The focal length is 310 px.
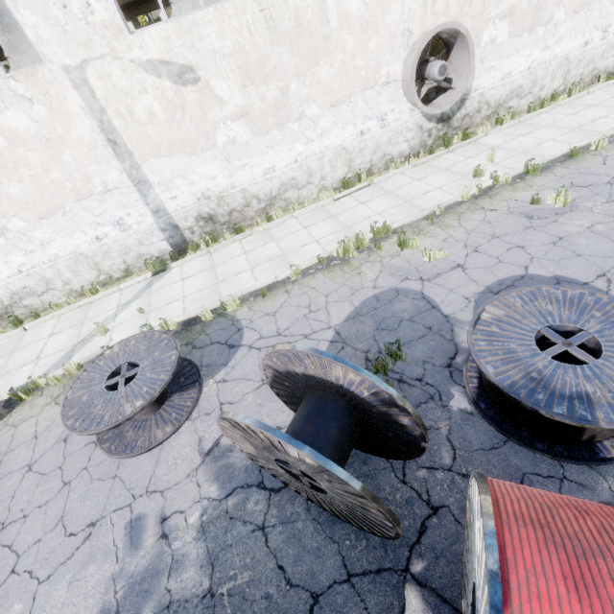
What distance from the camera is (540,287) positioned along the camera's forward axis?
432cm

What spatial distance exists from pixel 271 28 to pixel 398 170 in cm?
547

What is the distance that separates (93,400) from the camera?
5047 millimetres

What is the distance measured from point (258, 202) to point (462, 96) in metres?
7.97

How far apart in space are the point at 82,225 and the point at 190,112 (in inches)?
179

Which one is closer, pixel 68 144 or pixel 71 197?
pixel 68 144

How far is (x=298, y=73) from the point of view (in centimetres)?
867

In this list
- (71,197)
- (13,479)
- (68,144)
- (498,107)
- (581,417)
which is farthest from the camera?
(498,107)

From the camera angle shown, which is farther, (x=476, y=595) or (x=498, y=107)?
(x=498, y=107)

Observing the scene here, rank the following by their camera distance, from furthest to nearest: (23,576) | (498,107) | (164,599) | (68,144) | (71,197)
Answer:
(498,107)
(71,197)
(68,144)
(23,576)
(164,599)

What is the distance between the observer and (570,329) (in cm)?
383

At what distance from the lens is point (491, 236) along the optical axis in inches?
269

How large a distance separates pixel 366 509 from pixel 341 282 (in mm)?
4967

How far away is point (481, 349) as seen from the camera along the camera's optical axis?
387cm

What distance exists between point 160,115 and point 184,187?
6.15ft

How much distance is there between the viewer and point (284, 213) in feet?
35.2

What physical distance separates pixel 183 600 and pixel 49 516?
2.81 metres

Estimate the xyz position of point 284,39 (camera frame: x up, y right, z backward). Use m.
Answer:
(7.09, -0.60, -8.15)

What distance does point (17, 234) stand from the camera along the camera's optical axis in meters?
8.60

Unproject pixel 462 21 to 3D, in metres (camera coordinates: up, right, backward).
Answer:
(8.66, 4.73, -9.31)

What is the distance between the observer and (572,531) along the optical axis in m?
1.74

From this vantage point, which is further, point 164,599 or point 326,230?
point 326,230

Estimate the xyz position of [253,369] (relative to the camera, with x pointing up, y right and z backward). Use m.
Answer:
(-1.19, -1.01, -5.80)
